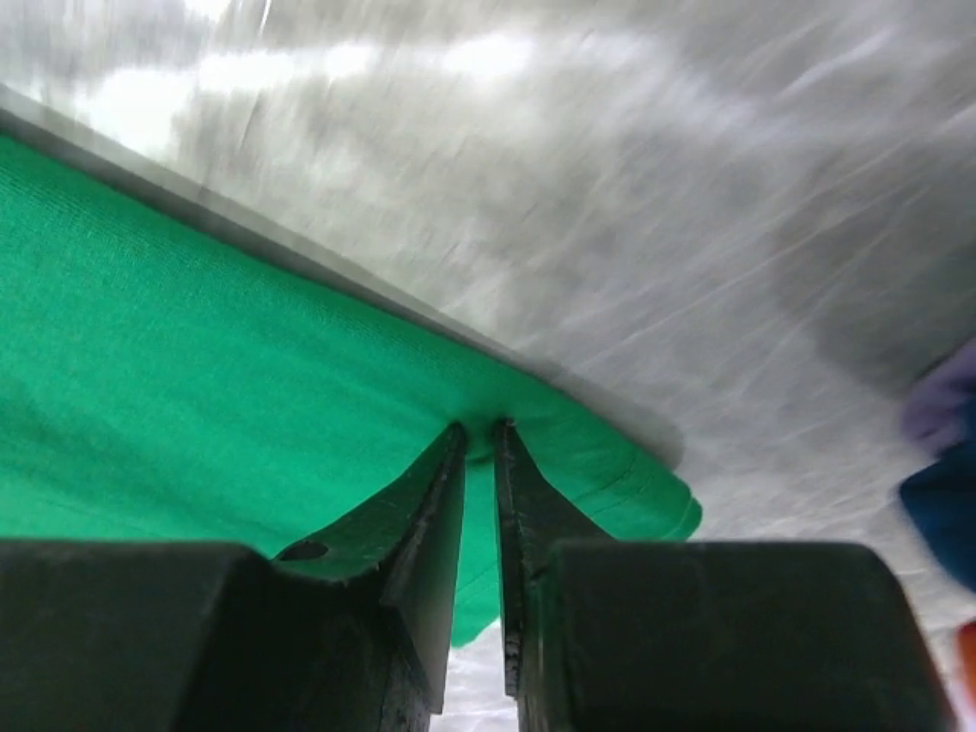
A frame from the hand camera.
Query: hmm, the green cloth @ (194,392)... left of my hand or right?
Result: I'd say left.
